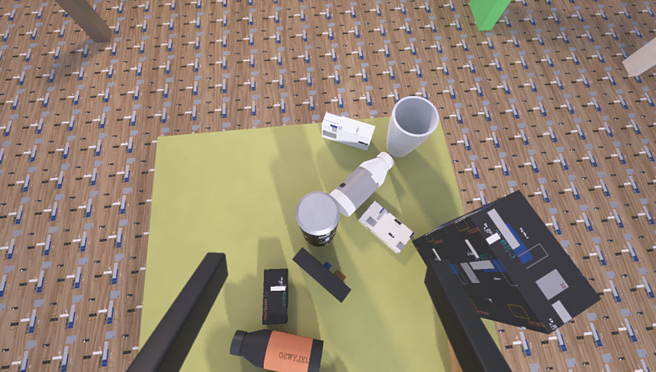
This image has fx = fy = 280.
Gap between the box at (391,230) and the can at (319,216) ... 4 cm
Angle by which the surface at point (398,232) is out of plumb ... 90 degrees
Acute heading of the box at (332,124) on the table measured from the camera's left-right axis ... 19 degrees
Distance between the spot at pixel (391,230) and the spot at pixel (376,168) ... 10 cm
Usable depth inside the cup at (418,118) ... 9 cm
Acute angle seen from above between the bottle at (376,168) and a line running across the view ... 45 degrees
